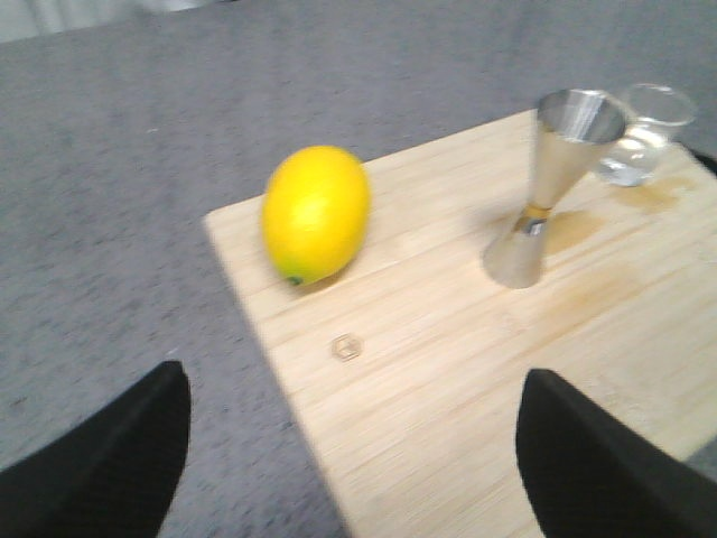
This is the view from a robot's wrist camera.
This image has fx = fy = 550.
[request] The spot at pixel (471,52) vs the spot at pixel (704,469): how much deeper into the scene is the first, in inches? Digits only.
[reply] 11.8
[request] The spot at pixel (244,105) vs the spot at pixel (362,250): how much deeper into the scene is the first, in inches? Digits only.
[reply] 5.0
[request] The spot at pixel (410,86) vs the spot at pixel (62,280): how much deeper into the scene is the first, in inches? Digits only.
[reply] 7.1
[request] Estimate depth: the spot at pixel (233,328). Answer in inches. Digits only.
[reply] 13.3
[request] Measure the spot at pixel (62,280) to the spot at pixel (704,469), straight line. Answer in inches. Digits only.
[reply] 15.0
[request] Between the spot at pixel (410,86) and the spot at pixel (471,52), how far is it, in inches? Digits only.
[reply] 3.9
